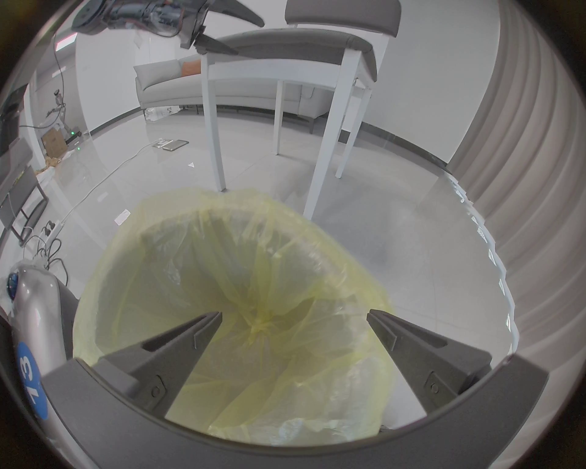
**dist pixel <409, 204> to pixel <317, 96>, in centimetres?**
85.6 centimetres.

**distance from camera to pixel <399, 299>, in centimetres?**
35.8 centimetres.

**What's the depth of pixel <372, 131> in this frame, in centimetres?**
141.2 centimetres.

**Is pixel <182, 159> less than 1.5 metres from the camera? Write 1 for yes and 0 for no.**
1

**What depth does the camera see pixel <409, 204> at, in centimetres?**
65.8 centimetres.

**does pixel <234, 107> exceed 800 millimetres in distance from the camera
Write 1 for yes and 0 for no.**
1

